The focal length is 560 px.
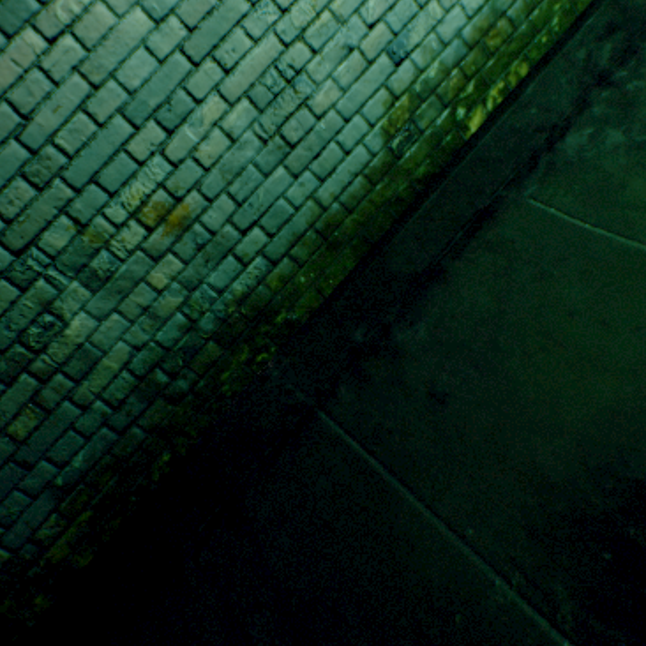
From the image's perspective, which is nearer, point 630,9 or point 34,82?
point 34,82

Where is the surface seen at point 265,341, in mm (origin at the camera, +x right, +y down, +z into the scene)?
(-252, 79, 2415)

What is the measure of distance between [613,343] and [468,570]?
915mm

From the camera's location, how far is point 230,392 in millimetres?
2407

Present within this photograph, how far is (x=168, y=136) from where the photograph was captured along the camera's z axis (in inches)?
80.9

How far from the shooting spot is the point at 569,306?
7.12 ft

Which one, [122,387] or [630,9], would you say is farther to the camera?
[630,9]

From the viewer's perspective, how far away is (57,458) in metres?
2.18

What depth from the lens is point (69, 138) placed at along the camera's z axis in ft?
6.30

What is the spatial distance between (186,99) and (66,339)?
1.00m

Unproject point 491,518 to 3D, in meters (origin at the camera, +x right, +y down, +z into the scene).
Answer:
(0.55, 0.64, 1.88)

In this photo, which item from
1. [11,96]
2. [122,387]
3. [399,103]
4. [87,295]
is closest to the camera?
[11,96]

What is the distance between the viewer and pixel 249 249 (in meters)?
2.29

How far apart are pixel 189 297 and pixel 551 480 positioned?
1.45 metres

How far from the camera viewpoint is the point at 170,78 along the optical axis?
2008 mm

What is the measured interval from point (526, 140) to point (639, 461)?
4.85 ft

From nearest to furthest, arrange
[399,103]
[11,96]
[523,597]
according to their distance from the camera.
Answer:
[523,597], [11,96], [399,103]

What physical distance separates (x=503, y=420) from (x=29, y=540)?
6.27 ft

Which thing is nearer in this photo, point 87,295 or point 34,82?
point 34,82

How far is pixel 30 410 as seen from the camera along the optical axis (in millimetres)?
2089

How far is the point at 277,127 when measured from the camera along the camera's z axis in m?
2.21

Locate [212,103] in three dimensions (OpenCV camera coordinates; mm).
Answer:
(-417, -822, 2089)

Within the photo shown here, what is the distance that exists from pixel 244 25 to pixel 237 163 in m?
0.49
